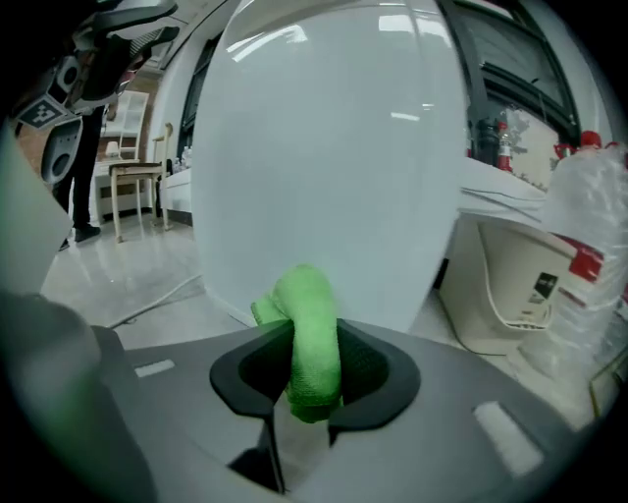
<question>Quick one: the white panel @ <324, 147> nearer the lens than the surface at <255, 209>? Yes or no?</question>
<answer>yes</answer>
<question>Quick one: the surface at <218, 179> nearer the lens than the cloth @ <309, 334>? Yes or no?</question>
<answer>no</answer>
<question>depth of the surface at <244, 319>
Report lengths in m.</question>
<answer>0.190 metres</answer>
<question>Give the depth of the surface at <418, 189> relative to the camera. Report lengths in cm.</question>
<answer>7.8 centimetres</answer>
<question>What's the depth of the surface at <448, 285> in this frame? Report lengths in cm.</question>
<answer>28.6 centimetres</answer>
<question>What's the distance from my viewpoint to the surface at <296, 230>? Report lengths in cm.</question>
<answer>11.8 centimetres</answer>
